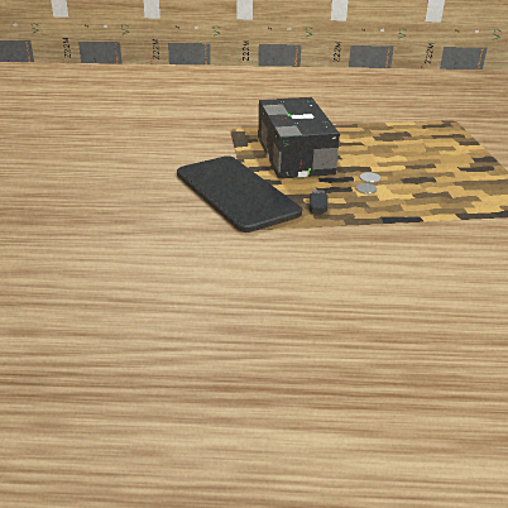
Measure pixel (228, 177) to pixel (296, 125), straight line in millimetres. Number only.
94
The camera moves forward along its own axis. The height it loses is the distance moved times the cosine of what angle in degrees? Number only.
57
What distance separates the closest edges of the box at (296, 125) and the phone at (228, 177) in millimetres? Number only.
21
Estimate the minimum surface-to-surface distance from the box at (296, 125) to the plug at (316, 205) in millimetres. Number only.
44
